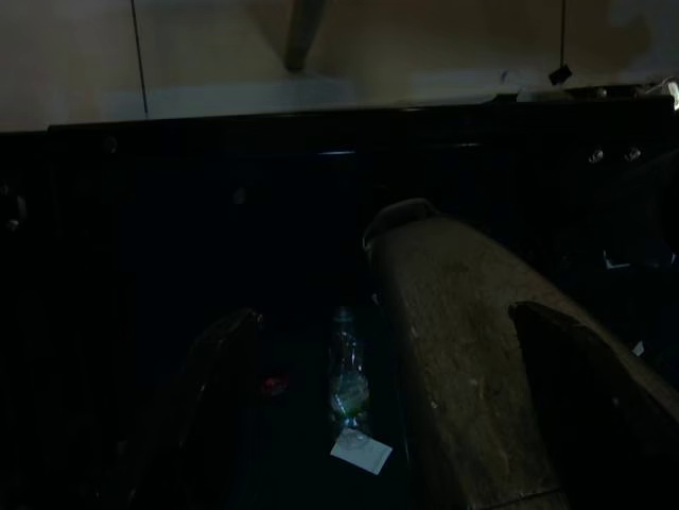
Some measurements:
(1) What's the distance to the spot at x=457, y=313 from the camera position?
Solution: 13.6 cm
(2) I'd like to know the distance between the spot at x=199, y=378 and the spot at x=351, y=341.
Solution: 44.4 cm
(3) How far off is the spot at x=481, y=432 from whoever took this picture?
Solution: 10.1 cm
